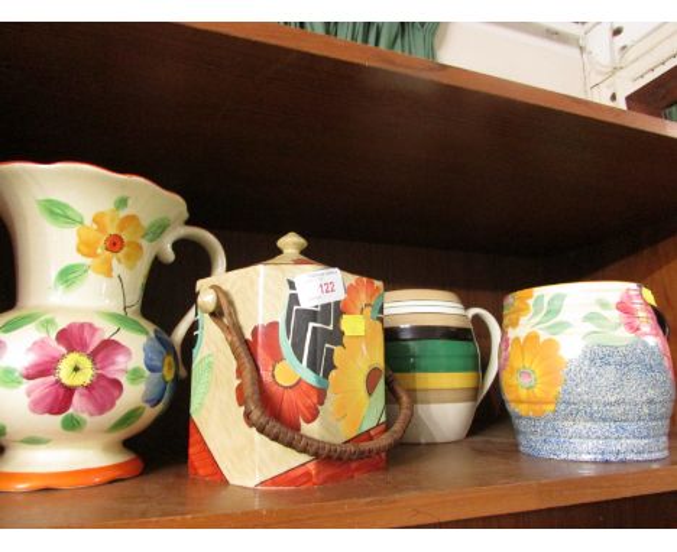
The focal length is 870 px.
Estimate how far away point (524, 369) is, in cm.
61.2
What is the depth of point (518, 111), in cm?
57.4
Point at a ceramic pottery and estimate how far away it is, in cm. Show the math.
Location: (292, 367)
Edges: (252, 486), (324, 266)
Size in the image = sqrt((324 - 252)^2 + (486 - 266)^2) = 231 px
Actual size: about 14.5 cm
Depth = focal length * actual size / size in the image = 870 * 14.5 / 231 = 54.6 cm
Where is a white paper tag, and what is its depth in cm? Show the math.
Location: (320, 286)
Edges: (297, 291), (342, 283)
Size in the image = sqrt((342 - 297)^2 + (291 - 283)^2) = 46 px
Actual size: about 2.9 cm
Depth = focal length * actual size / size in the image = 870 * 2.9 / 46 = 54.8 cm
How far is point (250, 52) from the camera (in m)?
0.506
